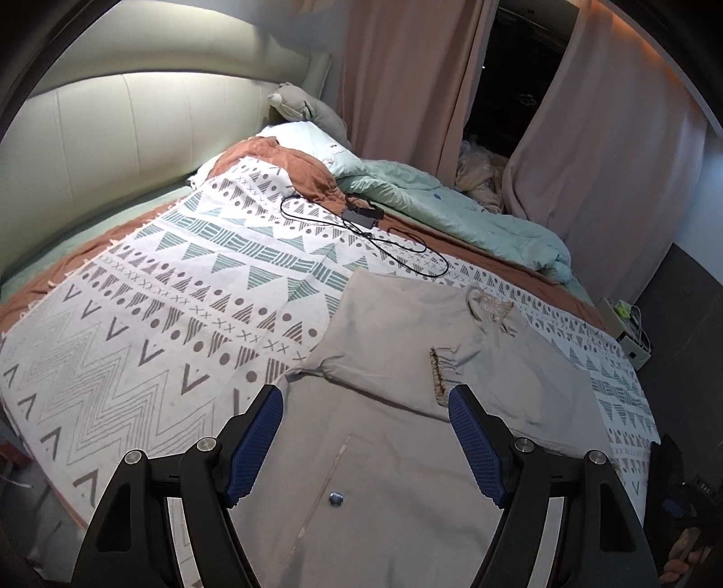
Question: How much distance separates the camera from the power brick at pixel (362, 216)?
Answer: 75.2 centimeters.

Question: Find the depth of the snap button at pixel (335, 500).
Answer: 22.1 centimeters.

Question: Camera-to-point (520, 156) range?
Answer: 108.6 centimeters.

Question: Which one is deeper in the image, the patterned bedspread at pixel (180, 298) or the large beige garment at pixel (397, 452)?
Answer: The patterned bedspread.

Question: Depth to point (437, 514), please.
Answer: 22.2 centimeters.

